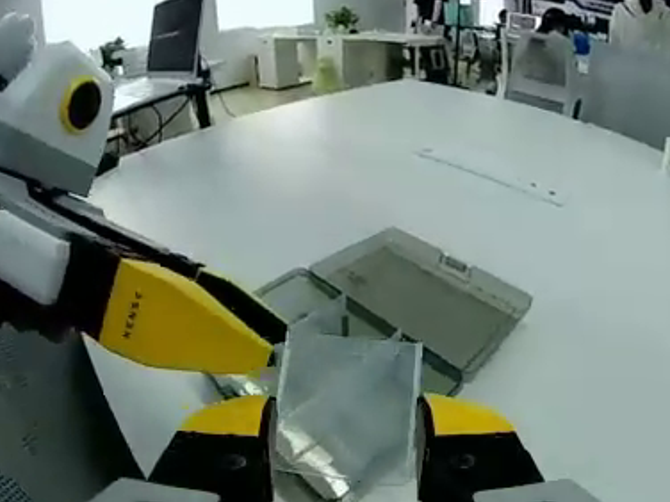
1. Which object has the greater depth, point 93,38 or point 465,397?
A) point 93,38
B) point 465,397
A
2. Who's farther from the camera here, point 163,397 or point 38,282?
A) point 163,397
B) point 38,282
A
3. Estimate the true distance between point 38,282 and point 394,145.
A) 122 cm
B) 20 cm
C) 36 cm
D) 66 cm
D
